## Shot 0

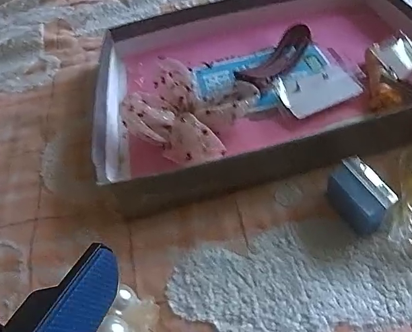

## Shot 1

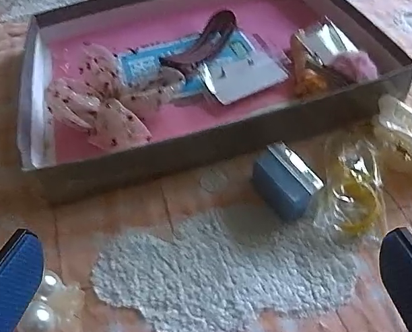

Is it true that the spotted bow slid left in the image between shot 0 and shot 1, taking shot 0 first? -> yes
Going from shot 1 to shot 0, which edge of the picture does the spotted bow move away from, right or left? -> left
